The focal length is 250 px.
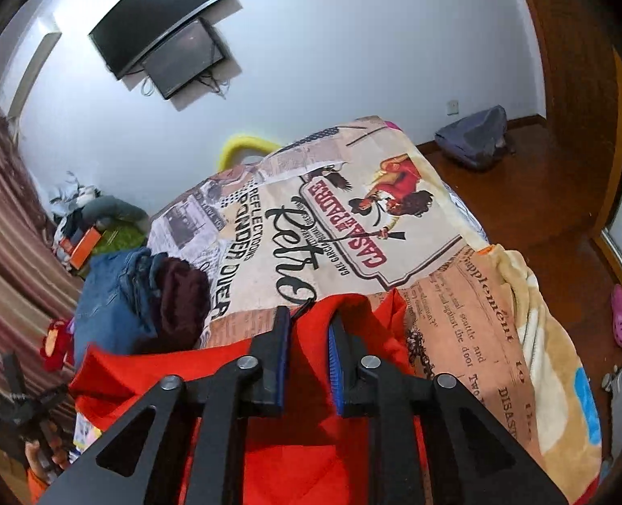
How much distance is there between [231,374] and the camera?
6.8 cm

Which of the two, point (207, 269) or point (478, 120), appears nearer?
point (207, 269)

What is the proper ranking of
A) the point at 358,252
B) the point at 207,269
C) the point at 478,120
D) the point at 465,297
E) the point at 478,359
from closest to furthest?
the point at 478,359, the point at 465,297, the point at 358,252, the point at 207,269, the point at 478,120

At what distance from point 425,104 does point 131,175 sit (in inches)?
72.96

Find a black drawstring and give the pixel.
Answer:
(303, 309)

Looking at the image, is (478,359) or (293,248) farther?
(293,248)

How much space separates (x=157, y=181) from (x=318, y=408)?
1.666 metres

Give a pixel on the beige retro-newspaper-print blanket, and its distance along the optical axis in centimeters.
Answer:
[462, 309], 22.1 centimeters

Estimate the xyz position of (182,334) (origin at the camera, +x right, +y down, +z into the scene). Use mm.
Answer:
(-206, 132, 347)

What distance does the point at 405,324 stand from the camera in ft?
0.876

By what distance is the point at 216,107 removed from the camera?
1076 millimetres

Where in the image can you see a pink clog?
[621, 313]

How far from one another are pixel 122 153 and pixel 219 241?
1282 mm

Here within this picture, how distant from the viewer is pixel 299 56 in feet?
3.048

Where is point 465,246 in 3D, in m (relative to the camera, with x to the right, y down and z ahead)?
(0.220, -0.010, 0.306)

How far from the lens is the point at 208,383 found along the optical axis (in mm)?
68

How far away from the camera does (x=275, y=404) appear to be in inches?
2.48

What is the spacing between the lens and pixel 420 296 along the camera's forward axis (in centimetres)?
28.3

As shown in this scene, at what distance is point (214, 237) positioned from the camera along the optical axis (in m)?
0.572

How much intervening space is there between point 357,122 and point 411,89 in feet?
2.713
